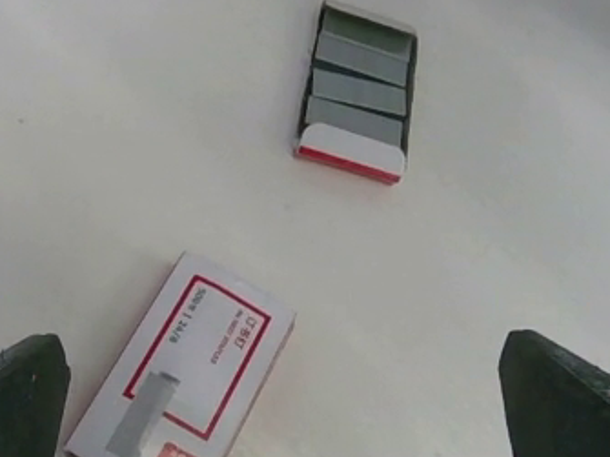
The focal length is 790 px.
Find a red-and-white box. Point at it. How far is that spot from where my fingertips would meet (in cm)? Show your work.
Where the fingertips would meet: at (282, 349), depth ≈ 14.9 cm
Red-and-white box: at (153, 434), depth ≈ 21.2 cm
Ahead = object depth − fingertip depth = 21.2 − 14.9 = 6.3 cm
Right of the fingertips ≈ -3.6 cm
Down from the fingertips ≈ 3.1 cm
Straight-line distance = √(ahead² + right² + down²) = √(6.3² + (-3.6)² + 3.1²) = 7.9 cm
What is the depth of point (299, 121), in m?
0.280
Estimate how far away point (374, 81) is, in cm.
29.4
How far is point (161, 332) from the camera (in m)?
0.226
